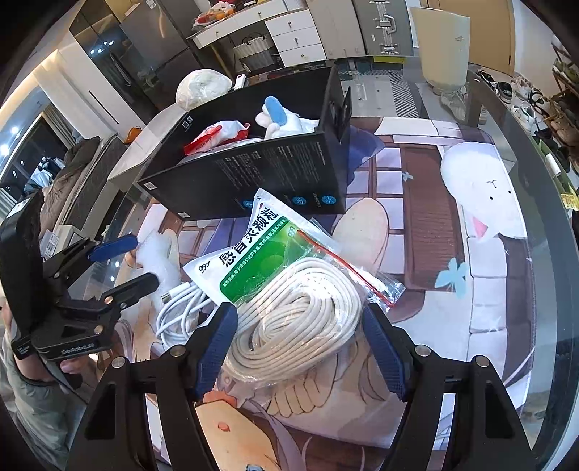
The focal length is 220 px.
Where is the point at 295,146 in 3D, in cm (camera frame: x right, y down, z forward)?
(-0.3, -5.6, 11.0)

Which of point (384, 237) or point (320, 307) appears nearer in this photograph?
point (320, 307)

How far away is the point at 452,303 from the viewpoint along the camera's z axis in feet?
0.36

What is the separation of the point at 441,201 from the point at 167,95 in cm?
268.1

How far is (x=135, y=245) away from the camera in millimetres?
196

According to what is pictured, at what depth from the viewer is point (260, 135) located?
229 millimetres

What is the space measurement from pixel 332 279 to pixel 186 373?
88mm

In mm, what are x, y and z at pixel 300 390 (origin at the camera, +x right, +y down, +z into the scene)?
(0, 85, 118)

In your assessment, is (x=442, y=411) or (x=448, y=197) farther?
(x=448, y=197)

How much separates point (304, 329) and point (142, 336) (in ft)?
0.59

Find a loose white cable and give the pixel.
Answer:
[177, 312]

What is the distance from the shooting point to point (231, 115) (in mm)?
206

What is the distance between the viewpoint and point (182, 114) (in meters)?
0.74

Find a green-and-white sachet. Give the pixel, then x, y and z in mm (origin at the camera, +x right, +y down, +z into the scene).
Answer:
(253, 254), at (-28, 2, 134)

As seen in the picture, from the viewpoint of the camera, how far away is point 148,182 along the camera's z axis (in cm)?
15.4

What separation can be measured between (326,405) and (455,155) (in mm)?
224

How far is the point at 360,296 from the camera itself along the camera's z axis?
121 mm

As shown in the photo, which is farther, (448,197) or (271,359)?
(448,197)

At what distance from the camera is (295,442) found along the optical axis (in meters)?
0.10
